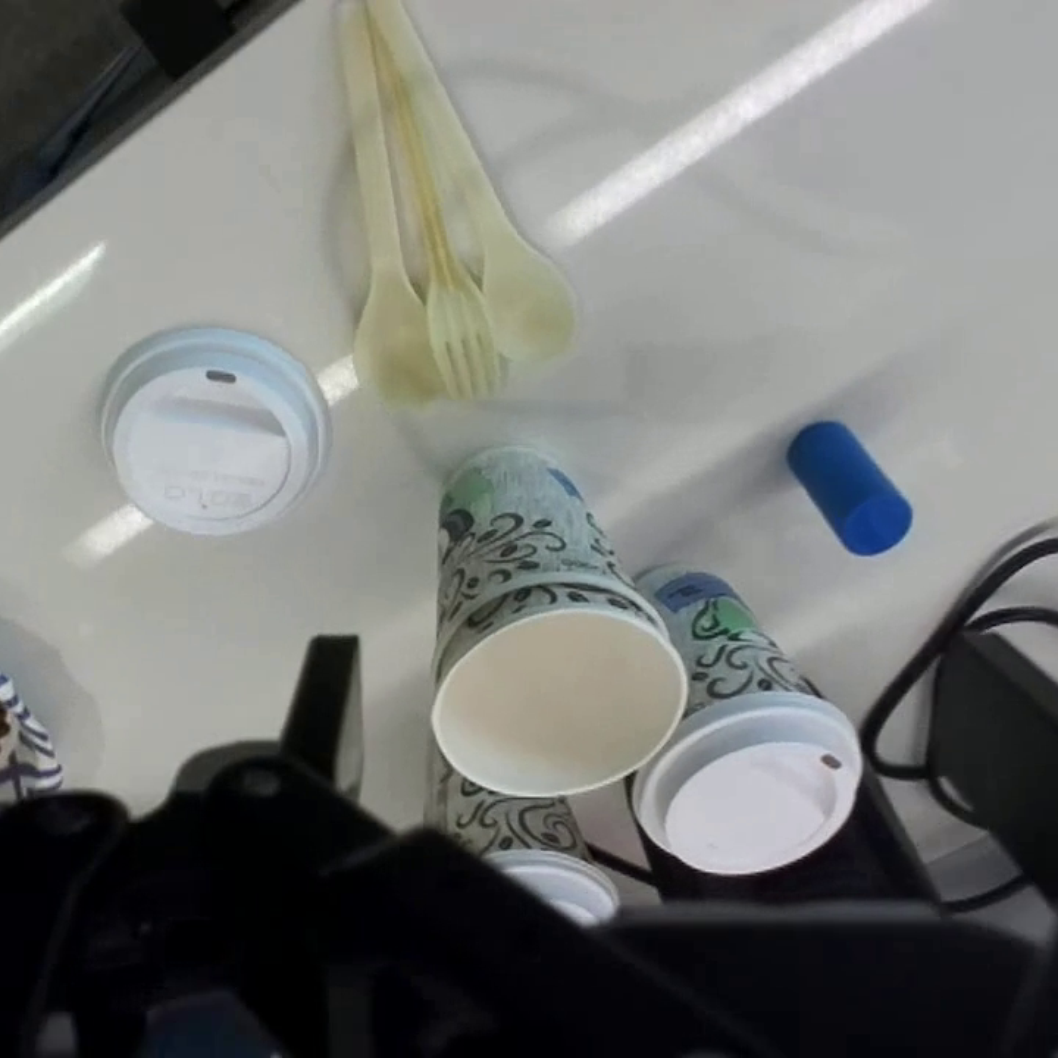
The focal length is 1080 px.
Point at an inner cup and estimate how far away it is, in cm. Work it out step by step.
Position in the image: (560, 695)
Edges: (435, 703), (684, 703)
Apparent span = 684 − 435 = 249 px
Real span ≈ 8.3 cm
Distance = focal length × real span ÷ apparent span = 1080 × 8.3 ÷ 249 = 36.0 cm
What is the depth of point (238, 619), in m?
0.497
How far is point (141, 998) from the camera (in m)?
0.113
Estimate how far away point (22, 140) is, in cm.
117.8
